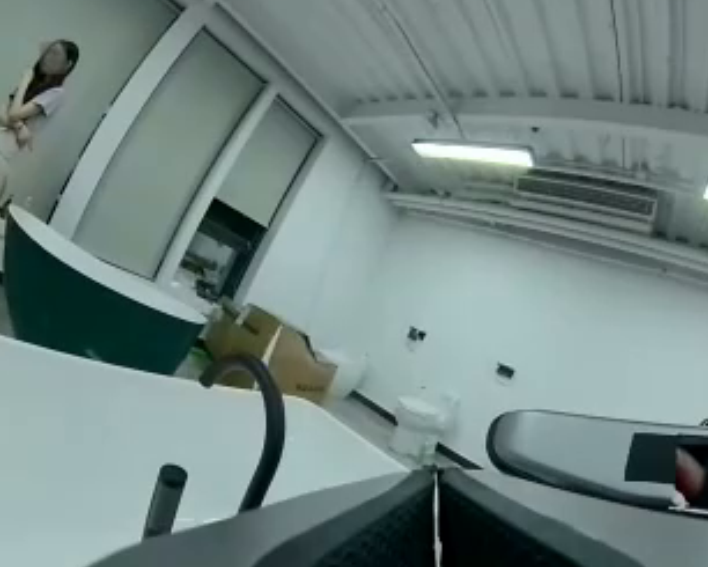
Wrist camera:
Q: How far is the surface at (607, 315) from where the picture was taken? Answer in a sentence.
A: The camera is 2.75 meters from the surface at (607, 315).
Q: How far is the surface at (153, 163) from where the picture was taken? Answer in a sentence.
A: The camera is 2.93 meters from the surface at (153, 163).
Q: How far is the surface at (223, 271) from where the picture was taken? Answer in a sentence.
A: The camera is 3.87 meters from the surface at (223, 271).
